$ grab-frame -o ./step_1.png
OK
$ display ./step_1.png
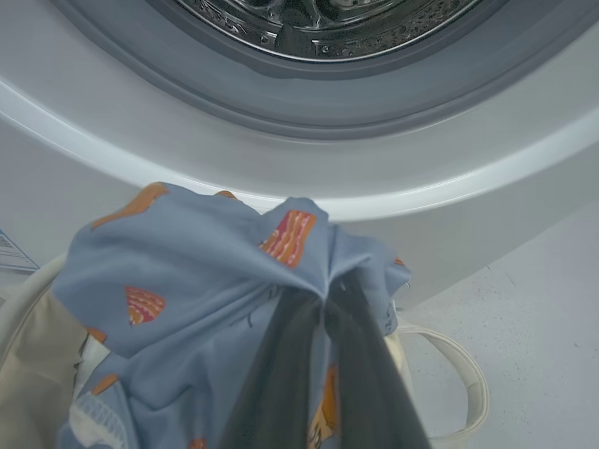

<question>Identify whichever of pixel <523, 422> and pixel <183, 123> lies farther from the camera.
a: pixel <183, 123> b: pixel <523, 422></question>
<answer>b: pixel <523, 422></answer>
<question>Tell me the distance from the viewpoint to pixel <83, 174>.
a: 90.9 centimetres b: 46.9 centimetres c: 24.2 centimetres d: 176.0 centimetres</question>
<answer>c: 24.2 centimetres</answer>
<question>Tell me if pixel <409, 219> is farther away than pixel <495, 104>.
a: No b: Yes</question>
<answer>b: Yes</answer>
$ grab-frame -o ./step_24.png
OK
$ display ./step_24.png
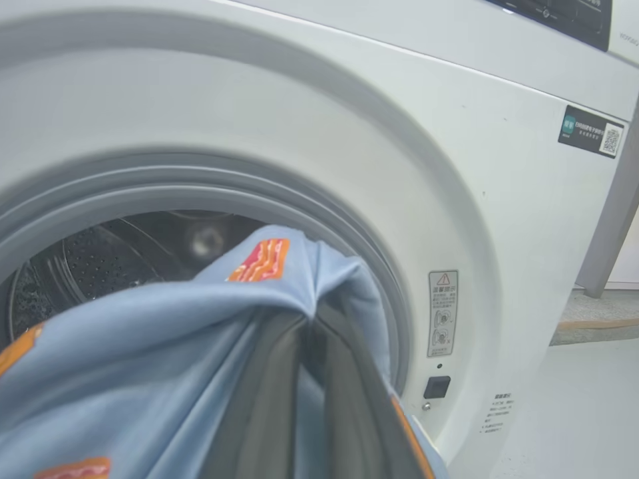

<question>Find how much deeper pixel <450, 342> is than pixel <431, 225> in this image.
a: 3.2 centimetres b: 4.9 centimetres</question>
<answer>b: 4.9 centimetres</answer>
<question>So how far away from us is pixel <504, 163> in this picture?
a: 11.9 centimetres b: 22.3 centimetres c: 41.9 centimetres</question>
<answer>b: 22.3 centimetres</answer>
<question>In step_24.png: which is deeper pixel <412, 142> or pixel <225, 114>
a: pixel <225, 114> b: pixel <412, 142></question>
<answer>b: pixel <412, 142></answer>
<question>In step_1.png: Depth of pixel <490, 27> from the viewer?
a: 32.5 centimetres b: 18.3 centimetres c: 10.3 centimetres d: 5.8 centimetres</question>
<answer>b: 18.3 centimetres</answer>
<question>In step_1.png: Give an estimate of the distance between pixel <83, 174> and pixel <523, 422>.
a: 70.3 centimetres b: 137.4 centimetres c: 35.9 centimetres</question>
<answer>a: 70.3 centimetres</answer>
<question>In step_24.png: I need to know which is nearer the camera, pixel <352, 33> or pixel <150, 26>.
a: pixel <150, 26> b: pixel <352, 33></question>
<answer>a: pixel <150, 26></answer>
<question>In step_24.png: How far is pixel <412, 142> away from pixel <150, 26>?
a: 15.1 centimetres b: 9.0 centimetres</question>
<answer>a: 15.1 centimetres</answer>
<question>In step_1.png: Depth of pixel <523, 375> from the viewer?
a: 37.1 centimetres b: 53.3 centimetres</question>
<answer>b: 53.3 centimetres</answer>
